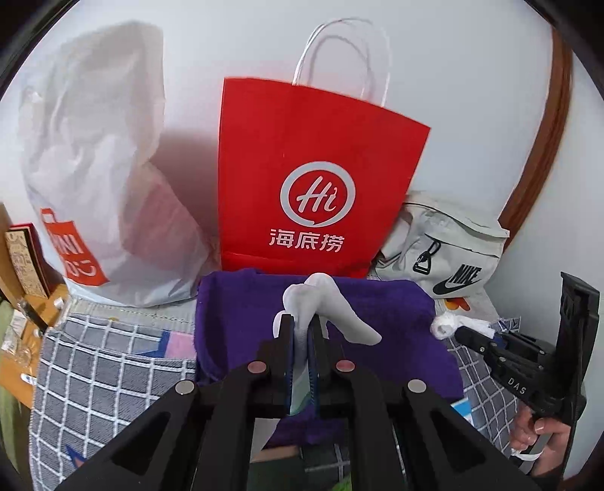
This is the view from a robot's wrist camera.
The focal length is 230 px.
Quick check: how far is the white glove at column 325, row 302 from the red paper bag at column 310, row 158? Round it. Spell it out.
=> Sixteen centimetres.
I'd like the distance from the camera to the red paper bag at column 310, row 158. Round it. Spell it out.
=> Twenty-two centimetres.
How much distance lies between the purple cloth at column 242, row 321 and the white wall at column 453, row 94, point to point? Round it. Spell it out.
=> Fifty-one centimetres.
